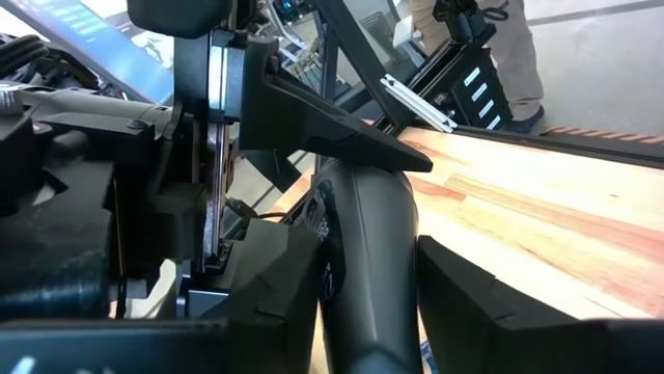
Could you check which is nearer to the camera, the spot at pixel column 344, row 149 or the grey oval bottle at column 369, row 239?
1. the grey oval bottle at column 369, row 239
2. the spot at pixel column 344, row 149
1
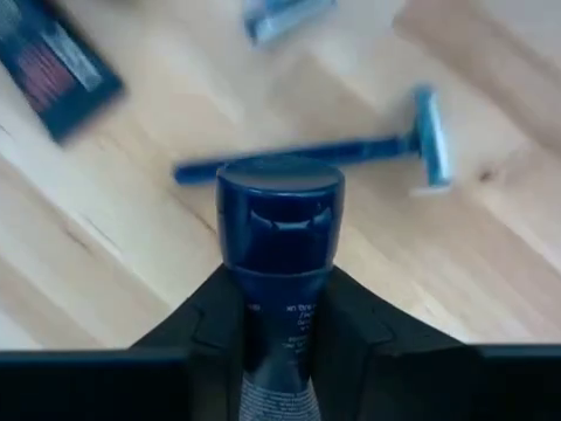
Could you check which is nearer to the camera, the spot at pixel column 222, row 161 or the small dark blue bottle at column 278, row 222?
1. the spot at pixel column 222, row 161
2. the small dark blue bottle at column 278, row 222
2
